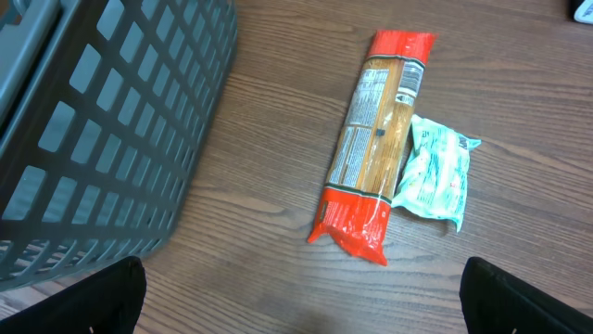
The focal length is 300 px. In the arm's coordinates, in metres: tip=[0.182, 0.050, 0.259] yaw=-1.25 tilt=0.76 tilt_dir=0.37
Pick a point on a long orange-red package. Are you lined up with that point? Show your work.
Long orange-red package: pixel (355, 204)
Spot straight below the gripper: (305, 264)
Gap right in the image ~ 0.054 m
Gap up in the image ~ 0.063 m
Image right, in the arm's axes = (cos(yaw), sin(yaw)) = (cos(-1.25), sin(-1.25)) = (0.315, -0.949)
Image up, in the arm's axes = (-sin(yaw), cos(yaw)) = (0.949, 0.315)
Move = gap right * image right + gap up * image up = 0.054 * (0.315, -0.949) + 0.063 * (0.949, 0.315) = (0.077, -0.031) m
New position = tip + move = (0.182, 0.050) + (0.077, -0.031) = (0.259, 0.019) m
Distance to move = sqrt(0.077**2 + (-0.031)**2) = 0.083 m
Lined up (within 0.02 m)? 0.083 >= 0.02, so no
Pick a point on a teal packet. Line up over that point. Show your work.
Teal packet: pixel (431, 194)
Spot straight below the gripper: (305, 264)
Gap right in the image ~ 0.139 m
Gap up in the image ~ 0.076 m
Image right, in the arm's axes = (cos(yaw), sin(yaw)) = (cos(-1.25), sin(-1.25)) = (0.315, -0.949)
Image up, in the arm's axes = (-sin(yaw), cos(yaw)) = (0.949, 0.315)
Move = gap right * image right + gap up * image up = 0.139 * (0.315, -0.949) + 0.076 * (0.949, 0.315) = (0.116, -0.108) m
New position = tip + move = (0.182, 0.050) + (0.116, -0.108) = (0.298, -0.058) m
Distance to move = sqrt(0.116**2 + (-0.108)**2) = 0.158 m
Lined up to begin with (within 0.02 m)? 0.158 >= 0.02, so no
